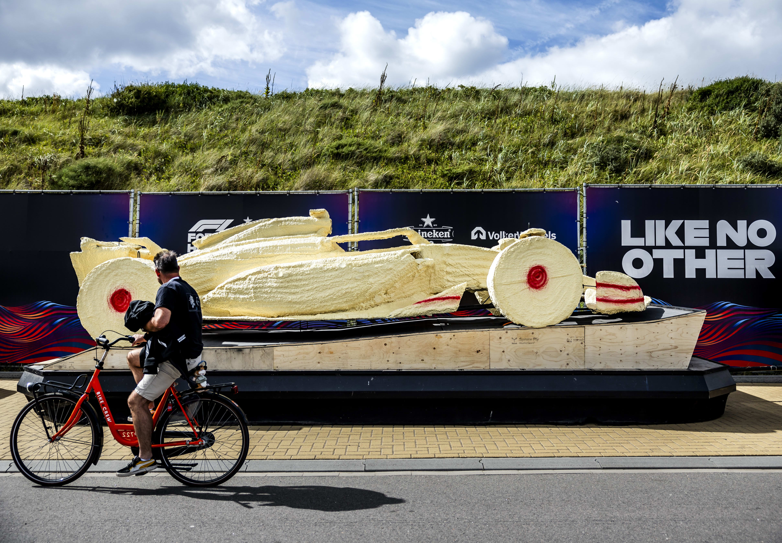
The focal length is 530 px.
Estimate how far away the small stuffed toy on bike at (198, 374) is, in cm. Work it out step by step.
Edges: (197, 357), (203, 387)
Real span ≈ 20.6 cm
Span in the image = √((203 − 197)² + (387 − 357)²) = 31 px
Distance from the camera = focal length × real span / span in the image = 530 × 20.6 / 31 = 352.2 cm
